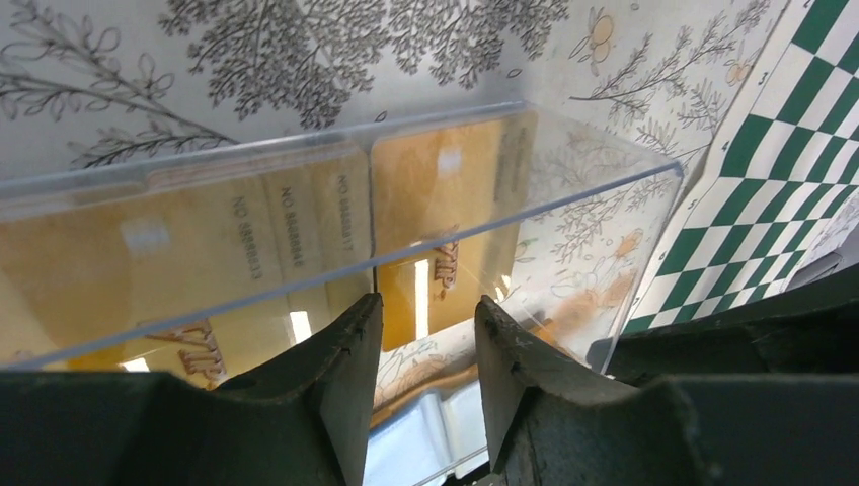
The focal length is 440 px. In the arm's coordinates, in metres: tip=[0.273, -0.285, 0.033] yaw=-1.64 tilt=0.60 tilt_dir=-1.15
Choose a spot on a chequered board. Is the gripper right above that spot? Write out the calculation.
Chequered board: at (785, 182)
Spot straight below the gripper: (398, 272)
Offset right in the picture ≈ 0.320 m
Offset up in the picture ≈ -0.040 m, ignoring height (the point only appears above the landing spot because of the viewpoint)
Picture right, in the arm's axes = (cos(yaw), sin(yaw)) = (cos(-1.64), sin(-1.64)) = (-0.069, -0.998)
Picture up, in the arm's axes = (-sin(yaw), cos(yaw)) = (0.998, -0.069)
Move = offset right * picture right + offset up * picture up = 0.320 * (-0.069, -0.998) + (-0.040) * (0.998, -0.069) = (-0.062, -0.317) m
Goal = tip + move = (0.273, -0.285) + (-0.062, -0.317) = (0.211, -0.602) m
Length of the move = sqrt((-0.062)^2 + (-0.317)^2) = 0.323 m
Lined up (within 0.02 m)? 0.323 >= 0.02, so no
